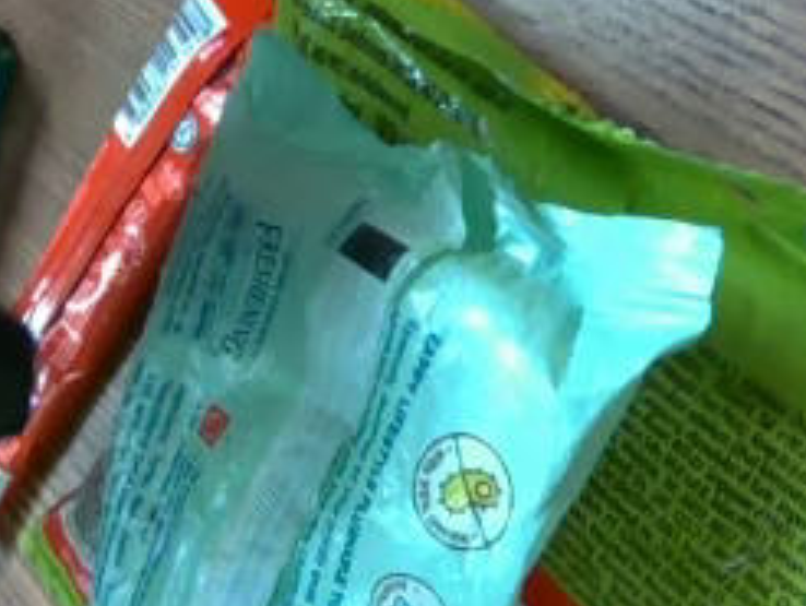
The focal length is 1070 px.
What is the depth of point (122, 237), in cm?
21.7
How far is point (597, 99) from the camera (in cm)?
16.4
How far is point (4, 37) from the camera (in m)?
0.254
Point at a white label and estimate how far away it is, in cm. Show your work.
Location: (194, 27)
Edges: (122, 135), (212, 2)
Apparent size = √((212 - 122)² + (135 - 2)²) = 161 px
Real size ≈ 3.2 cm
Distance from the camera = focal length · real size / apparent size = 1070 · 3.2 / 161 = 21.3 cm
